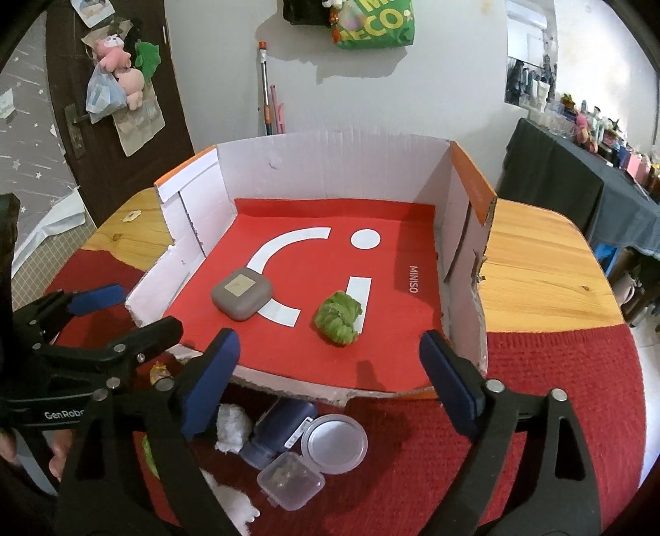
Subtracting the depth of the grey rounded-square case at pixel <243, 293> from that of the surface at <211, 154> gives 5.8 cm.
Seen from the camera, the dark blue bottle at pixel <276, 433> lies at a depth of 12.3 cm.
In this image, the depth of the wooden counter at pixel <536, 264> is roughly 23.2 cm.
